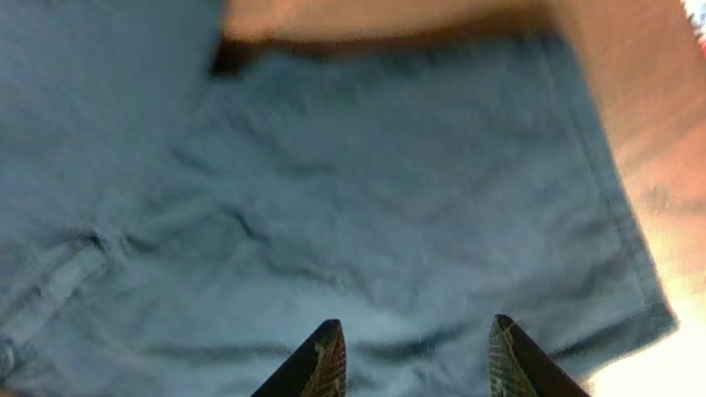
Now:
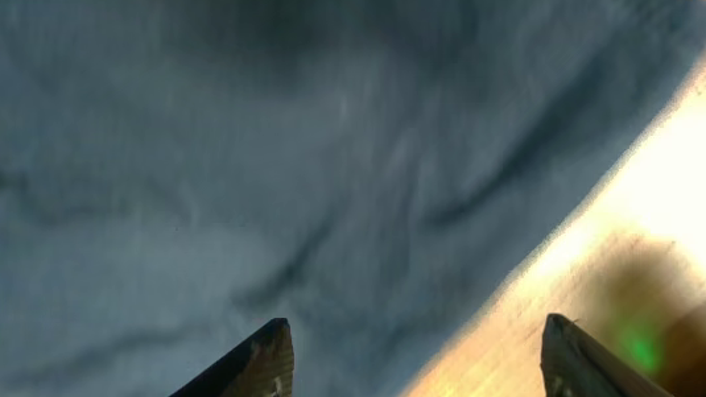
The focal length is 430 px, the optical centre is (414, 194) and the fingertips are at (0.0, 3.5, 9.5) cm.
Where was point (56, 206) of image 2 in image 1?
[286, 263]
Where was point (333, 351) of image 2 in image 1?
out of view
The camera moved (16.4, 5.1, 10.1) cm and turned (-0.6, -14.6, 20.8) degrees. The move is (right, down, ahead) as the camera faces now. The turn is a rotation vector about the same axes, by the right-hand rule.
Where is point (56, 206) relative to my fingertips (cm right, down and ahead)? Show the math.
In image 1: (286, 263)
Lens distortion: small
Without the rotation = (286, 263) rotated by (0.6, 14.6, -20.8) degrees = (427, 276)
Disparity in x = 427 - 56 = 371 px
Pixels from centre = 427 - 414 = 13 px
Depth = (focal length · move right - pixels from centre · move ahead) / disparity = (430 · 16.4 - 13 · 10.1) / 371 = (7052 - 131.3) / 371 = 6920.7 / 371 = 18.7 cm
Right of the camera ≈ -15.8 cm
Down from the camera ≈ 0.5 cm
From the fingertips = (right, down, depth) - fingertips = (-15.8, 0.5, 18.7) - (0.0, 3.5, 9.5) = (-15.8, -3.0, 9.2) cm
Between the fingers? no
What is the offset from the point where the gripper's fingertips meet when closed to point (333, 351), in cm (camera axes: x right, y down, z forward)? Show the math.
In image 1: out of view, so can't triangulate
Depth by eye ≈ 20.1 cm
Right of the camera = (x - centre x) · depth / focal length = (333 - 414) · 20.1 / 430 = -3.8 cm
Down from the camera = (y - centre y) · depth / focal length = (351 - 194) · 20.1 / 430 = 7.3 cm
From the fingertips = (right, down, depth) - fingertips = (-3.8, 7.3, 20.1) - (0.0, 3.5, 9.5) = (-3.8, 3.8, 10.6) cm
Between the fingers? no
